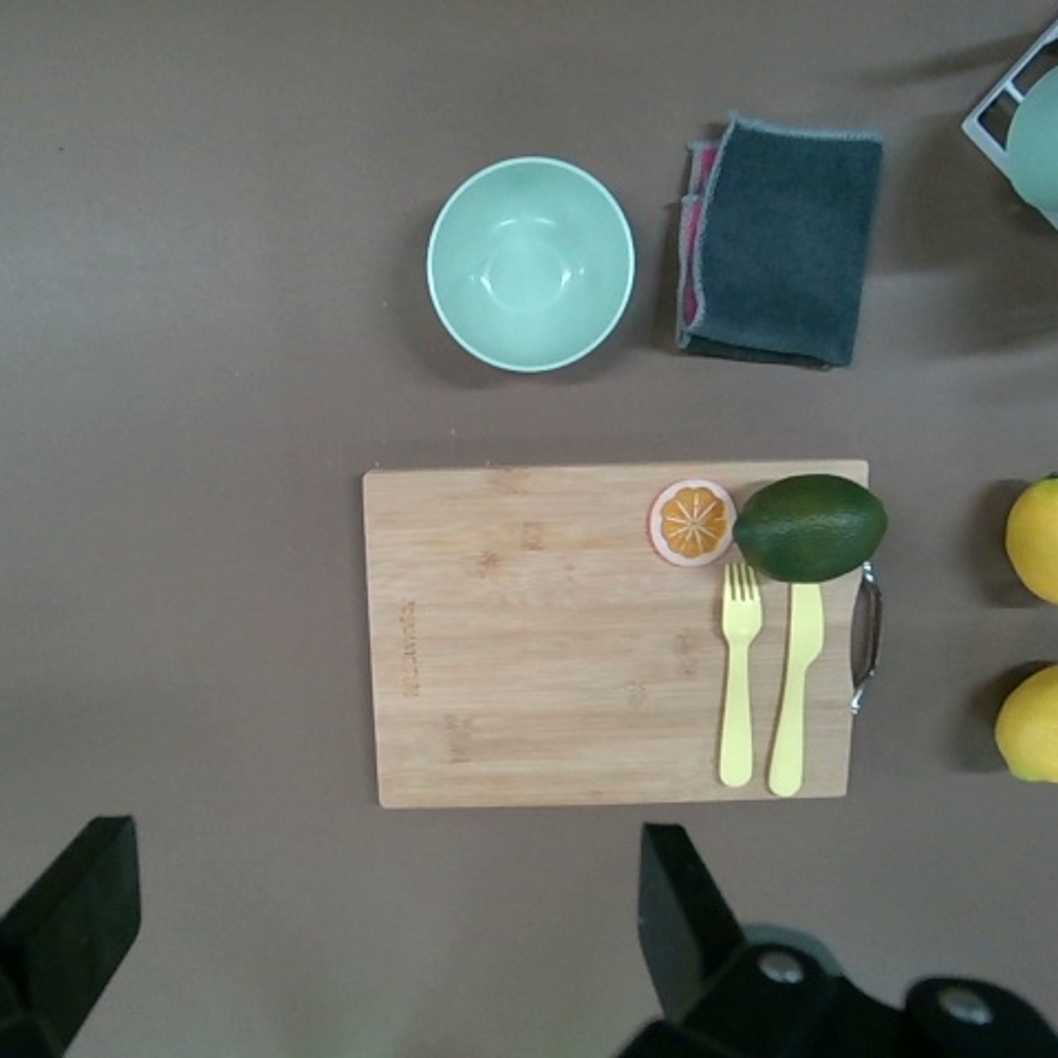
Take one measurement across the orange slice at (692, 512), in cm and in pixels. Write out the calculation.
Real size ≈ 5.6 cm
Endpoints: (692, 479), (692, 565)
Size in the image = 565 - 479 = 86 px
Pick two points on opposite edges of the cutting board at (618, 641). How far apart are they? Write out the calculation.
Real size ≈ 23.7 cm
Endpoints: (615, 467), (622, 804)
Size in the image = √((622 - 615)² + (804 - 467)²) = 337 px
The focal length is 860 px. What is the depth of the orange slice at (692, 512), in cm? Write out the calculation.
Depth = focal length · real size / size in the image = 860 · 5.6 / 86 = 56.0 cm
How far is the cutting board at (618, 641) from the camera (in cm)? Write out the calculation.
Depth = focal length · real size / size in the image = 860 · 23.7 / 337 = 60.5 cm
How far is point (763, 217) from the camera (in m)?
0.517
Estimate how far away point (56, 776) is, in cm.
61.2
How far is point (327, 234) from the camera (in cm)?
54.0
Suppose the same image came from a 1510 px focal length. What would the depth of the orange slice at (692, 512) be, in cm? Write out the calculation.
Depth = focal length · real size / size in the image = 1510 · 5.6 / 86 = 98.3 cm
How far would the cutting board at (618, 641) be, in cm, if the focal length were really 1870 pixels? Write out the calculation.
Depth = focal length · real size / size in the image = 1870 · 23.7 / 337 = 131.5 cm
